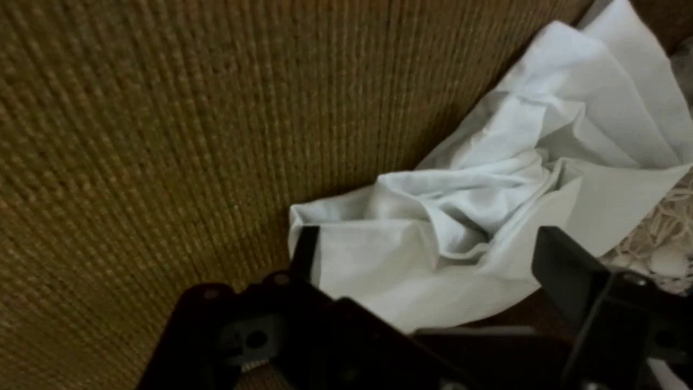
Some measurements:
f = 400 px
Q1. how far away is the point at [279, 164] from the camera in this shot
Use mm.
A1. 146 mm

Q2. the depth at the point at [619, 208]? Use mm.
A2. 196 mm

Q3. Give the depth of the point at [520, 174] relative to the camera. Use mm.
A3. 179 mm

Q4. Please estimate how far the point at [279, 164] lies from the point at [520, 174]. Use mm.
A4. 108 mm

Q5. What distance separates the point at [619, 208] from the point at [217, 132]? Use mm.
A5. 190 mm

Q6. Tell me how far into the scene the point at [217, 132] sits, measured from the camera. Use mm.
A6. 125 mm

